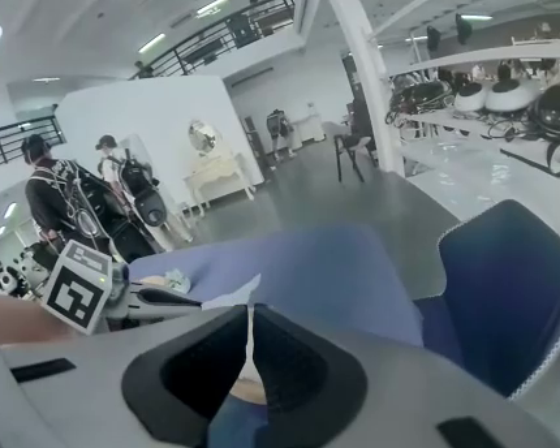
- Estimate the true distance between pixel (311, 212) and pixel (276, 223).
- Measured in 3D, the distance from pixel (311, 212) to pixel (276, 223) is 42 cm.
- Estimate the true distance between pixel (227, 267) and pixel (167, 64).
- Measured in 3D, the distance from pixel (227, 267) to pixel (167, 64) is 541 cm.
- Estimate the true distance between pixel (311, 164) and pixel (246, 199).
- Measured in 3D, the distance from pixel (311, 164) to pixel (246, 199) is 144 cm.
- Where along the depth axis is pixel (227, 267), counting from the camera?
- Relative to the camera, pixel (227, 267) sits at a depth of 65 cm.
- Do you think pixel (311, 180) or pixel (311, 212) is closer to the camera?
- Looking at pixel (311, 180) and pixel (311, 212), what sits nearer the lens is pixel (311, 212).
